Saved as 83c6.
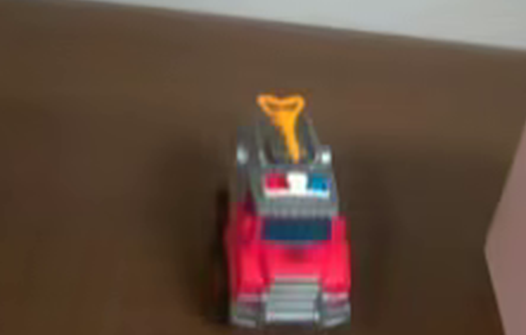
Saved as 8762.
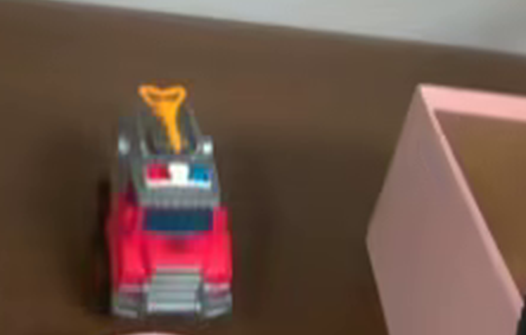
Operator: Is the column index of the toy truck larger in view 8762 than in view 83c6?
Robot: no
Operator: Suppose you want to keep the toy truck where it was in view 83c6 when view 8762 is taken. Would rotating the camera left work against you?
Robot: no
